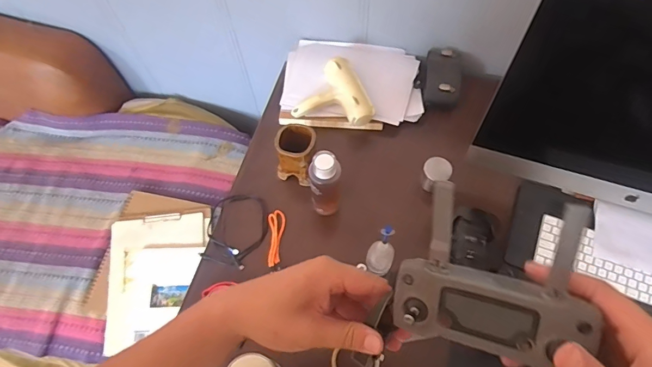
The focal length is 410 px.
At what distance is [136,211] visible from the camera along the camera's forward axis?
130.8cm

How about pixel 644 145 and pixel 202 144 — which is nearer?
pixel 644 145

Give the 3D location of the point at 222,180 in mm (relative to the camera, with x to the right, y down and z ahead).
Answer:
(-356, -10, 1412)

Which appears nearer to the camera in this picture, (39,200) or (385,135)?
(385,135)

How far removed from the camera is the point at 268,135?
101.1 centimetres

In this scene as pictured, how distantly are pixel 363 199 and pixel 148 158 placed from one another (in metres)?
0.871

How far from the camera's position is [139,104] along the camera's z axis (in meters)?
1.569

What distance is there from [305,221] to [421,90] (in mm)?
448

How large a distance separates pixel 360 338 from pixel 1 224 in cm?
144.5

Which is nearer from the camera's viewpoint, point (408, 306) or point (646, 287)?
point (408, 306)

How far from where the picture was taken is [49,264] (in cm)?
125.8

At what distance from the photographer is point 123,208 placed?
1332mm

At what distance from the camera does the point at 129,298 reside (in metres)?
1.198

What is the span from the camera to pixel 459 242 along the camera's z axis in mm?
818

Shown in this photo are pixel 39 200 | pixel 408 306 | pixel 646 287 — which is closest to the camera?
pixel 408 306

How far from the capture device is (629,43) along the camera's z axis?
1.163 m

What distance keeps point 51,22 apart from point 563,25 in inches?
68.17

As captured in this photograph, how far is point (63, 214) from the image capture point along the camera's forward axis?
1366mm

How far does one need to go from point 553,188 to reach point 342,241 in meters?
0.507

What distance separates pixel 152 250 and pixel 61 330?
1.081 ft

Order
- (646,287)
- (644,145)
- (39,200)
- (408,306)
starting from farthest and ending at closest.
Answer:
(39,200)
(644,145)
(646,287)
(408,306)

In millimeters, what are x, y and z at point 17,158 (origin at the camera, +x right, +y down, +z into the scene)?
(-1098, -90, 1463)

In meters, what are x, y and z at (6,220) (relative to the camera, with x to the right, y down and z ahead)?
(-1.045, 0.120, 1.347)
